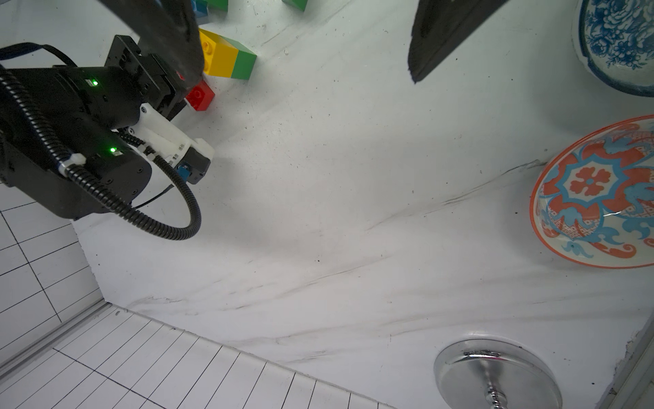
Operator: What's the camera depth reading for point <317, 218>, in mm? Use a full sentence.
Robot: Point <317, 218> lies at roughly 345 mm from the camera.
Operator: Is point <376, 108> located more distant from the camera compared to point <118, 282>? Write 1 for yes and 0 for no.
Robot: 0
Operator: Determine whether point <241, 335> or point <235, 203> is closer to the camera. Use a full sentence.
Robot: Of point <241, 335> and point <235, 203>, nearest the camera position is point <235, 203>.
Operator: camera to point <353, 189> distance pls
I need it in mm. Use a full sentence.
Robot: The distance from the camera to point <353, 189> comes out to 310 mm.
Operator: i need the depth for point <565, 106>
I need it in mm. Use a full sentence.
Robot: Point <565, 106> is at a depth of 213 mm.
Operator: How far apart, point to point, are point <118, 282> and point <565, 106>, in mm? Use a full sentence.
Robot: Point <118, 282> and point <565, 106> are 927 mm apart.
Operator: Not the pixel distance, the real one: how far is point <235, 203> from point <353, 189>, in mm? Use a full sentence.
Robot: Point <353, 189> lies at a distance from point <235, 203> of about 204 mm.
